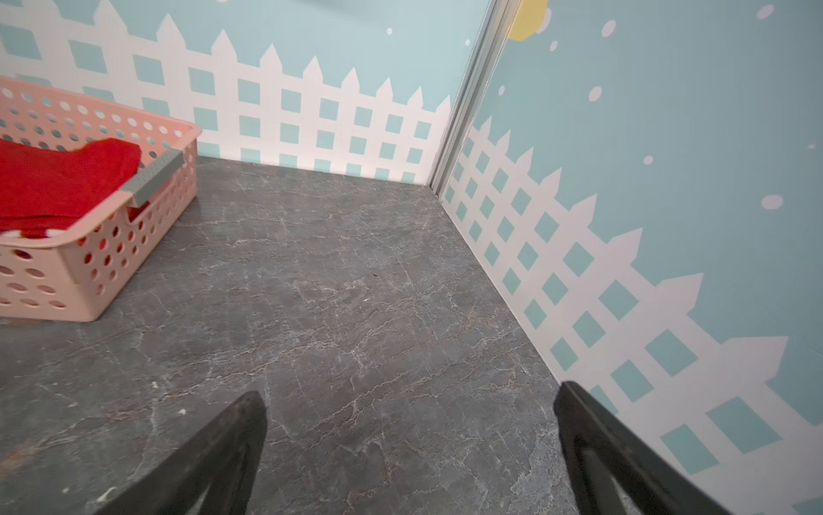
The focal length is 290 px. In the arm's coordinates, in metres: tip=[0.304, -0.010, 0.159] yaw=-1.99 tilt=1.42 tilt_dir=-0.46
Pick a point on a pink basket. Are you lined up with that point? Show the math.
Pink basket: pixel (64, 274)
Spot straight below the gripper: below the image
Error right in the image ≈ -0.213 m
Error up in the image ≈ 0.099 m
Image right, in the arm's axes = (cos(yaw), sin(yaw)) = (cos(-1.99), sin(-1.99)) = (-0.407, -0.913)
Image up, in the arm's axes = (-sin(yaw), cos(yaw)) = (0.913, -0.407)
Move = error right × image right + error up × image up = -0.213 × (-0.407, -0.913) + 0.099 × (0.913, -0.407) = (0.177, 0.154) m
Target = tip + move = (0.304, -0.010) + (0.177, 0.154) = (0.481, 0.144) m
Length of the move = √(0.177² + 0.154²) = 0.235 m
Lined up (within 0.02 m)? 0.235 ≥ 0.02, so no
